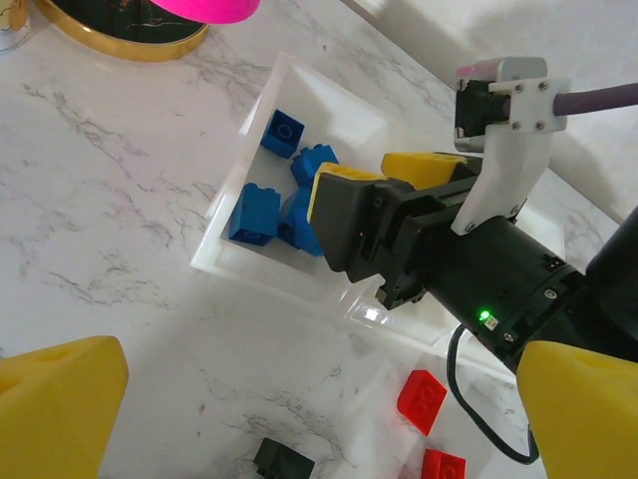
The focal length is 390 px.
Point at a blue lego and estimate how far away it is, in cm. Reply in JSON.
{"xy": [282, 135], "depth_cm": 36.1}
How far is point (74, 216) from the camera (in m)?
0.282
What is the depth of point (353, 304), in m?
0.319
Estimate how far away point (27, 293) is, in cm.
25.5
